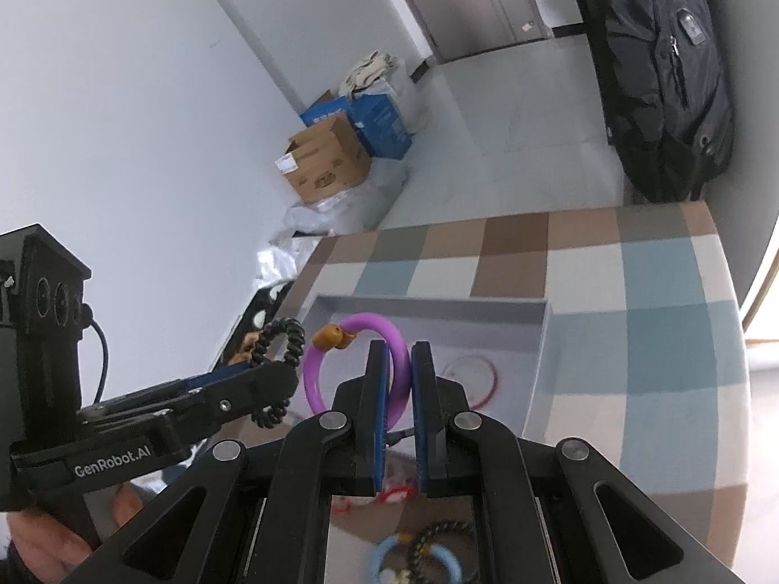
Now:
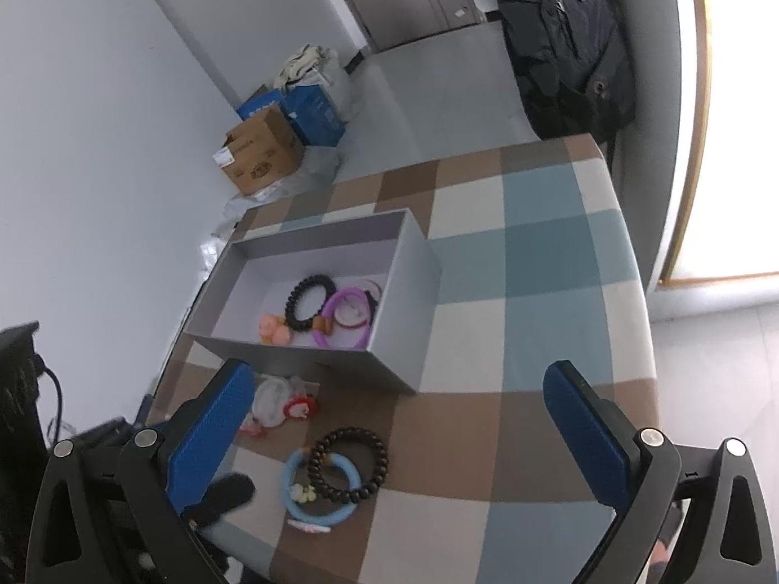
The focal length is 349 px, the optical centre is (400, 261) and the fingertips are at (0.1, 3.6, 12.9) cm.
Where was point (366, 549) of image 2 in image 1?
out of view
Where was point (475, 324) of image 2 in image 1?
[595, 420]
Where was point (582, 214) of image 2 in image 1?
[702, 303]
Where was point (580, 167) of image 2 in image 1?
[699, 244]
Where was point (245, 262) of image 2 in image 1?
[332, 314]
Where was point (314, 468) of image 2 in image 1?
[414, 560]
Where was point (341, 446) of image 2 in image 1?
[443, 538]
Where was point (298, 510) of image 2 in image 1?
out of view
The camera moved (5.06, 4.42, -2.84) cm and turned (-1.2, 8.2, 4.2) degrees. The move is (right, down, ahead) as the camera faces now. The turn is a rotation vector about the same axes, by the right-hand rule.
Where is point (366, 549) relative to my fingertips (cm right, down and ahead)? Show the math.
Match in image 1: out of view, so can't triangulate
Estimated depth ≈ 14.5 cm
Right of the camera ≈ -1.9 cm
Down from the camera ≈ 16.2 cm
From the fingertips = (right, down, depth) - fingertips = (-1.9, 16.2, 14.5) - (0.1, 3.6, 12.9) = (-2.0, 12.6, 1.6) cm
Between the fingers? no
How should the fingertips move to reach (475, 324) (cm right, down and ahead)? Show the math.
Match in image 1: (595, 420)
Lens distortion: too large to triangulate
Estimated depth ≈ 21.5 cm
Right of the camera ≈ 4.8 cm
Down from the camera ≈ 4.0 cm
From the fingertips = (right, down, depth) - fingertips = (4.8, 4.0, 21.5) - (0.1, 3.6, 12.9) = (4.7, 0.4, 8.6) cm
Between the fingers? no
